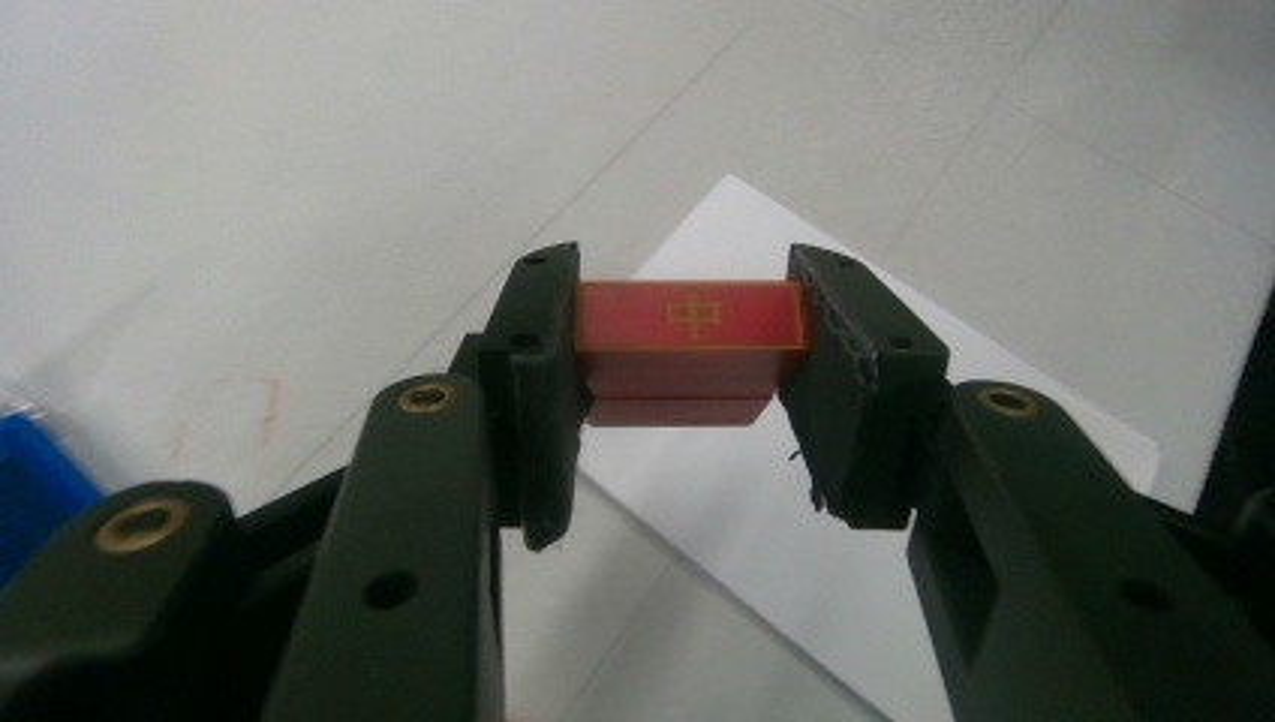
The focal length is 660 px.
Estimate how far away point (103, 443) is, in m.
0.172
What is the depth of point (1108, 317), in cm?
20.6
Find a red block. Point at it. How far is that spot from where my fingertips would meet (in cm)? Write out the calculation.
Where the fingertips would meet: pixel (666, 333), depth ≈ 10.8 cm
Red block: pixel (693, 347), depth ≈ 8.2 cm
Forward = object depth - fingertip depth = 8.2 - 10.8 = -2.6 cm
Right of the fingertips ≈ 0.2 cm
Down from the fingertips ≈ 0.3 cm
Distance = √(forward² + right² + down²) = √((-2.6)² + 0.2² + 0.3²) = 2.6 cm
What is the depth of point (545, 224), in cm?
20.8
